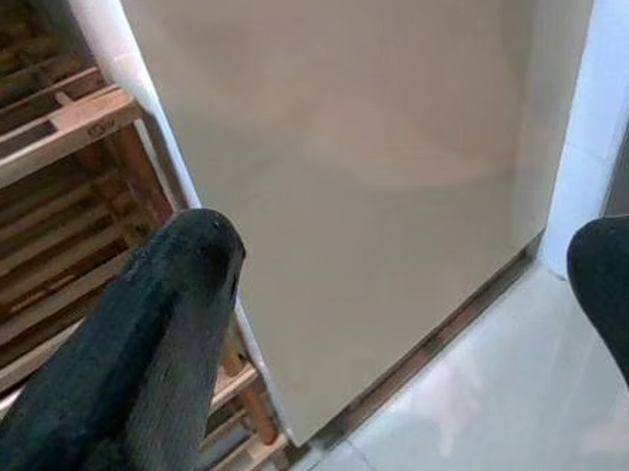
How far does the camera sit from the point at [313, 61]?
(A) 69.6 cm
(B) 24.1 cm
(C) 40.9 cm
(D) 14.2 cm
(C)
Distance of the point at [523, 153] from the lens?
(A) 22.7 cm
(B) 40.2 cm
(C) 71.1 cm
(C)
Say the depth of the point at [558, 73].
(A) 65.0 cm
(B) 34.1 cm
(A)
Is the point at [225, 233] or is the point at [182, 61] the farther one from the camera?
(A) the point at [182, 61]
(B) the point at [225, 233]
(A)
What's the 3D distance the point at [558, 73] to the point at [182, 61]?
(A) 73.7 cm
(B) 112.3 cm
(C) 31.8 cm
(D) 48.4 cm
(D)
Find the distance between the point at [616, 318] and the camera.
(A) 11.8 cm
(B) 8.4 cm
(B)
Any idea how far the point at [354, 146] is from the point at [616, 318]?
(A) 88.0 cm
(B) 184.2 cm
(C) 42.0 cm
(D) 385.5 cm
(C)
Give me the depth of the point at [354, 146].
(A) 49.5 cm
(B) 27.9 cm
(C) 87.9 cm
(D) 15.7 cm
(A)
